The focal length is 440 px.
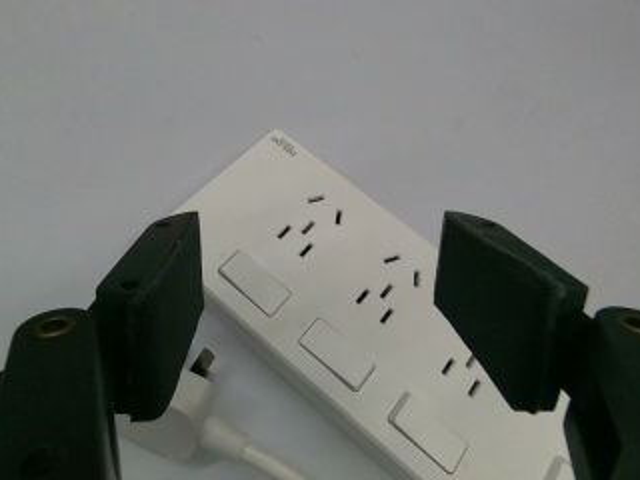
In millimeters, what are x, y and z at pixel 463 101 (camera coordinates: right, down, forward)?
(90, -88, 280)

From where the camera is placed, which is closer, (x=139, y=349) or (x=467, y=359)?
(x=139, y=349)

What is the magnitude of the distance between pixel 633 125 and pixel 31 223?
0.365 m

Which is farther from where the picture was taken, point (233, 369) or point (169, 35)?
point (169, 35)

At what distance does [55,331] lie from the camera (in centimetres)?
6.7

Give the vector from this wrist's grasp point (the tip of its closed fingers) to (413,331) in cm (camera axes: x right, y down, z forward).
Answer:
(3.6, 3.0, 6.8)

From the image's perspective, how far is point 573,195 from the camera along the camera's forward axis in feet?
0.860

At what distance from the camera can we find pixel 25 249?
191 millimetres

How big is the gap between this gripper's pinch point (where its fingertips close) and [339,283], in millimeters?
73

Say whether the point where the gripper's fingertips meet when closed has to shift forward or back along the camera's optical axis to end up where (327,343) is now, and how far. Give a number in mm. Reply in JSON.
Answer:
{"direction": "forward", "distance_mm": 58}

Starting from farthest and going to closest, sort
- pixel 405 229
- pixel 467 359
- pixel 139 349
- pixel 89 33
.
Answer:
pixel 89 33
pixel 405 229
pixel 467 359
pixel 139 349

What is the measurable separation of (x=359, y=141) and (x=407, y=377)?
0.136 metres

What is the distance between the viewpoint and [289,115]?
25.0 centimetres

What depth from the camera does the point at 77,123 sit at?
224mm

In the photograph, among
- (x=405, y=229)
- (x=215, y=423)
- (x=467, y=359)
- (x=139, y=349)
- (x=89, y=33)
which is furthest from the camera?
(x=89, y=33)

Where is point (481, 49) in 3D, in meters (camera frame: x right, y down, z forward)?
(0.111, -0.132, 0.306)

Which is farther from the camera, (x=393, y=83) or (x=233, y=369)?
(x=393, y=83)

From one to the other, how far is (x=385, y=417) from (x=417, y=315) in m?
0.044

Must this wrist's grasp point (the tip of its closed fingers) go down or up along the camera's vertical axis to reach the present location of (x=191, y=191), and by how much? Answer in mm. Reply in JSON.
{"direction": "up", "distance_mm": 33}

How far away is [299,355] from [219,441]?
1.66 inches

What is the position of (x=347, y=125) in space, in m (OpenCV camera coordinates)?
(0.015, -0.067, 0.254)

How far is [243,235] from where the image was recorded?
188 mm

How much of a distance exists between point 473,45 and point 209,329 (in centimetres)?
26.1

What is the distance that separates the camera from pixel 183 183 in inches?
8.66

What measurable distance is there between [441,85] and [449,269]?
211 mm

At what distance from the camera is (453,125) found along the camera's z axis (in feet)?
0.884

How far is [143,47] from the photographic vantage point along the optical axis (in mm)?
255
